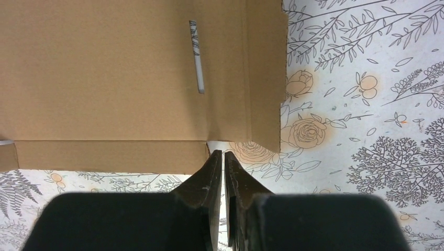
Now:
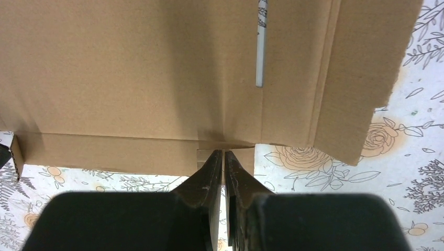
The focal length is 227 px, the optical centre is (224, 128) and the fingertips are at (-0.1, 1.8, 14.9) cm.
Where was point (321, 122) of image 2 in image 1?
[253, 119]
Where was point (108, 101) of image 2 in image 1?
[86, 111]
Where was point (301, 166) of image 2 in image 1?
[254, 160]
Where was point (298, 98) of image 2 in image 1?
[232, 100]
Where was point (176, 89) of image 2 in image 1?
[138, 98]
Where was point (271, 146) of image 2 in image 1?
[225, 143]
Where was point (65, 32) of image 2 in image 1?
[51, 57]
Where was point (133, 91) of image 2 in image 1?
[105, 101]
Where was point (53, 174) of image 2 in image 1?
[55, 180]
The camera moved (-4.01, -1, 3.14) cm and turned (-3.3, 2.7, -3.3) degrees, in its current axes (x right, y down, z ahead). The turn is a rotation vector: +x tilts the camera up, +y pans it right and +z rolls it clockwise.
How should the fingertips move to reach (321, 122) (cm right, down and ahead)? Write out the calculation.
Same point in image 1: (253, 119)
Lens distortion: small
With the camera's turn undone = (253, 119) rotated by (3.3, -2.7, 3.3) degrees = (243, 107)
Parallax in x = 243 - 321 = -78 px
Pixels from centre = 243 - 224 = 19 px
Depth = (focal length · move right - pixels from centre · move ahead) / parallax = (227 · (-4.01) - 19 · 3.14) / (-78) = (-910.27 - 59.66) / (-78) = -969.93 / (-78) = 12.4 cm
Right of the camera = (x - centre x) · depth / focal length = (321 - 224) · 12.4 / 227 = 5.3 cm
Down from the camera = (y - centre y) · depth / focal length = (122 - 128) · 12.4 / 227 = -0.3 cm
From the fingertips = (right, down, depth) - fingertips = (5.3, -0.3, 12.4) - (-0.1, 1.8, 14.9) = (5.4, -2.1, -2.5) cm
If I closed now, would that point be between the fingertips? no
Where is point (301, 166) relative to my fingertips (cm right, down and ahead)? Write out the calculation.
Same point in image 1: (254, 160)
Lens distortion: small
With the camera's turn undone = (254, 160) rotated by (3.3, -2.7, 3.3) degrees = (242, 148)
Parallax in x = 242 - 301 = -59 px
Pixels from centre = 242 - 224 = 18 px
Depth = (focal length · move right - pixels from centre · move ahead) / parallax = (227 · (-4.01) - 18 · 3.14) / (-59) = (-910.27 - 56.52) / (-59) = -966.79 / (-59) = 16.4 cm
Right of the camera = (x - centre x) · depth / focal length = (301 - 224) · 16.4 / 227 = 5.6 cm
Down from the camera = (y - centre y) · depth / focal length = (166 - 128) · 16.4 / 227 = 2.7 cm
From the fingertips = (right, down, depth) - fingertips = (5.6, 2.7, 16.4) - (-0.1, 1.8, 14.9) = (5.7, 0.9, 1.5) cm
If I closed now, would that point be between the fingertips? no
